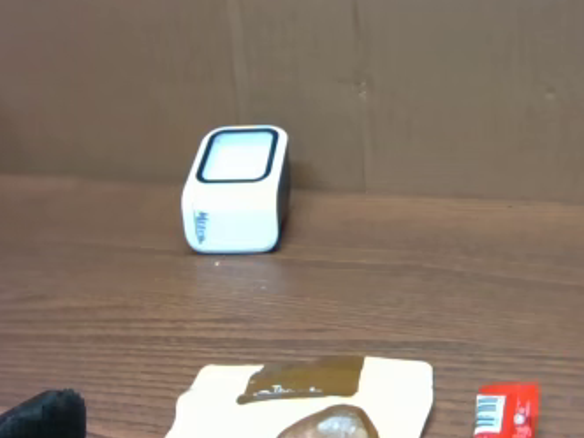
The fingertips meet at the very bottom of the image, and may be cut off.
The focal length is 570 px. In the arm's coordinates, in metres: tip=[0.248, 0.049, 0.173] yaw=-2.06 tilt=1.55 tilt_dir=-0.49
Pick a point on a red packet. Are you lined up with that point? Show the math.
Red packet: at (503, 400)
Where the gripper would land if it went straight down: below the picture
Offset right in the picture ≈ 0.068 m
Offset up in the picture ≈ 0.156 m
Picture right, in the arm's axes = (cos(yaw), sin(yaw)) = (cos(-2.06), sin(-2.06)) = (-0.470, -0.883)
Picture up, in the arm's axes = (-sin(yaw), cos(yaw)) = (0.883, -0.470)
Move = offset right × picture right + offset up × picture up = 0.068 × (-0.470, -0.883) + 0.156 × (0.883, -0.470) = (0.106, -0.133) m
Goal = tip + move = (0.248, 0.049) + (0.106, -0.133) = (0.354, -0.084) m
Distance to move = √(0.106² + (-0.133)²) = 0.170 m
Lined up (within 0.02 m)? 0.170 ≥ 0.02, so no
